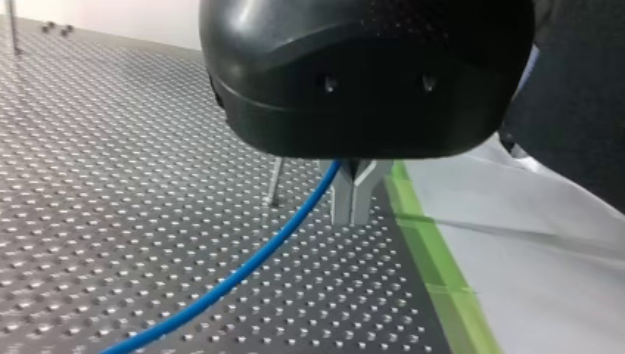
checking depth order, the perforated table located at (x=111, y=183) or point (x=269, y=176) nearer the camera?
Should be the perforated table located at (x=111, y=183).
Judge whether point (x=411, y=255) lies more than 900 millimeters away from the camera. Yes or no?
No
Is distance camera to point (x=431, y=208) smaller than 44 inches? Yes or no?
Yes
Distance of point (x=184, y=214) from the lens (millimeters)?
I'd say 455 millimeters.
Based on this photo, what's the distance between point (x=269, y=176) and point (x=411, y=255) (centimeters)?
Somewhere around 19.6 centimeters.
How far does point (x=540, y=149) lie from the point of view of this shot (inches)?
Somewhere near 32.9 inches.
